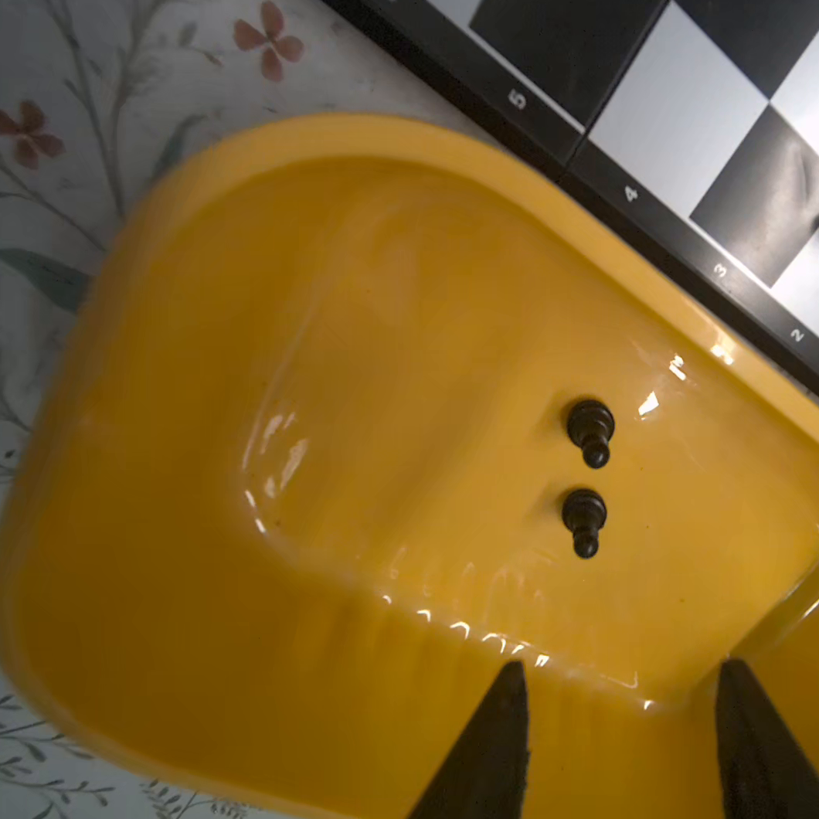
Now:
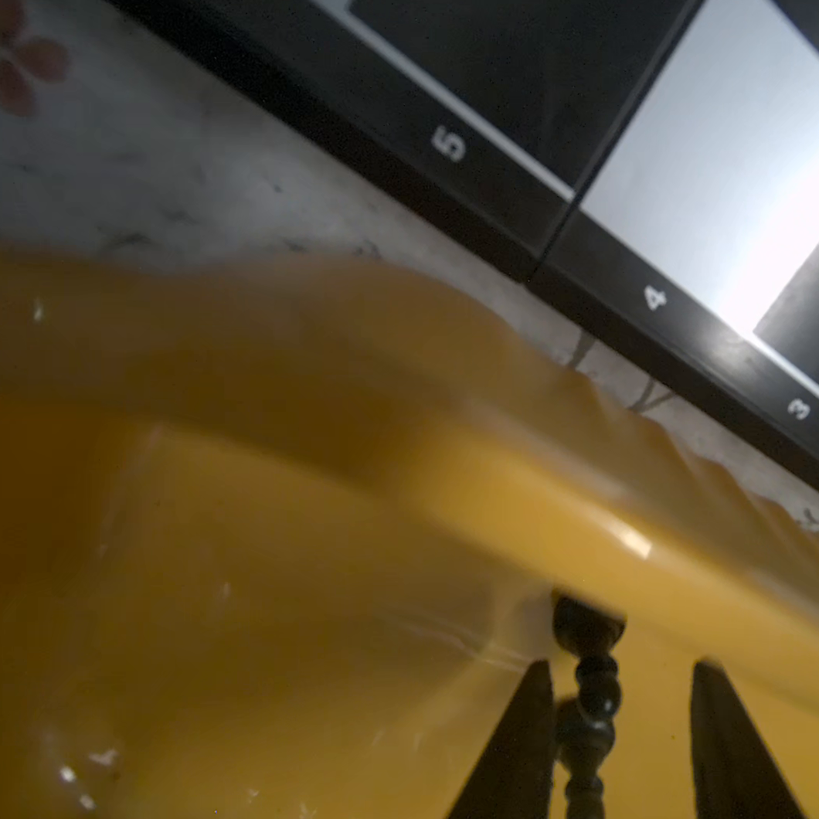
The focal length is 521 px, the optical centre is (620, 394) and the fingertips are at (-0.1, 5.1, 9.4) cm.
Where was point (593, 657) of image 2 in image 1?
[592, 434]
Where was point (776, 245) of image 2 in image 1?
[702, 164]
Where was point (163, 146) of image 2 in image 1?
[347, 99]
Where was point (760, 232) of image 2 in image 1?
[692, 156]
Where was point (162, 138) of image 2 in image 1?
[348, 95]
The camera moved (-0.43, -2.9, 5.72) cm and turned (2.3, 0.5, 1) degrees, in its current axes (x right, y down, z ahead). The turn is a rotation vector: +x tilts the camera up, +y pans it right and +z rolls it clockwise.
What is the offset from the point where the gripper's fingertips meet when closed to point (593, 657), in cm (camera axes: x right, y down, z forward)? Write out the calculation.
Same point in image 1: (592, 434)
Lens distortion: small
With the camera's turn undone = (592, 434) rotated by (-2.3, -0.5, -1) degrees = (588, 456)
Parallax in y = 456 - 657 = -201 px
Pixels from centre = 456 - 394 = 62 px
Depth = (focal length * move down - pixels from centre * move ahead) / parallax = (521 * (-2.9) - 62 * 5.72) / (-201) = (-1510.9 - 354.64) / (-201) = -1865.54 / (-201) = 9.3 cm
Right of the camera: about -0.5 cm
Down from the camera: about 4.4 cm
From the fingertips = (right, down, depth) - fingertips = (-0.5, 4.4, 9.3) - (-0.1, 5.1, 9.4) = (-0.4, -0.7, -0.1) cm
Is that point where the fingertips would close? yes
